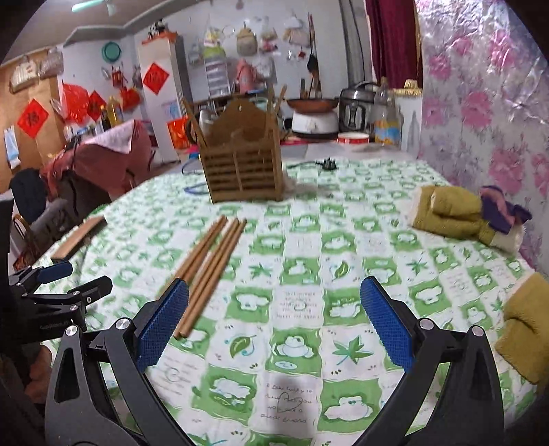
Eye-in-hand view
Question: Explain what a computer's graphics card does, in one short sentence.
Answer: It processes and produces the images shown on the screen.

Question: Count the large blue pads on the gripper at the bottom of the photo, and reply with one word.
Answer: Two

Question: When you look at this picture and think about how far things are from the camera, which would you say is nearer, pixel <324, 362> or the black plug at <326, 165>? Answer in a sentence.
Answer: Comparing pixel <324, 362> with the black plug at <326, 165>, the nearer to the camera is pixel <324, 362>.

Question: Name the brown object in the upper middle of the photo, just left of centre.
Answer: A woven basket

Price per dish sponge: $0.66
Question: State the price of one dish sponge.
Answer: $0.66 per sponge

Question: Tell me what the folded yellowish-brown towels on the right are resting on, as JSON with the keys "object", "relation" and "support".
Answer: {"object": "folded towels", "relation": "on", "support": "table"}

